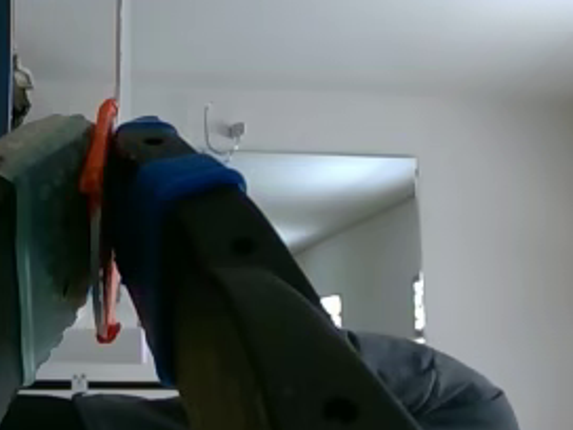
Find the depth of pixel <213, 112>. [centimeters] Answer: 275 centimeters
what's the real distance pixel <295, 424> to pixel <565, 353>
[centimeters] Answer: 284 centimeters
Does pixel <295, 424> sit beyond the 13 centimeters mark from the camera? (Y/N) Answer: N
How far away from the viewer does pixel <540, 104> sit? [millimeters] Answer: 2850 millimeters
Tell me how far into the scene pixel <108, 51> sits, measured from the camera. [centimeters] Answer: 247 centimeters
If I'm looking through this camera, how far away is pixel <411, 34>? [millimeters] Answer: 2336 millimeters
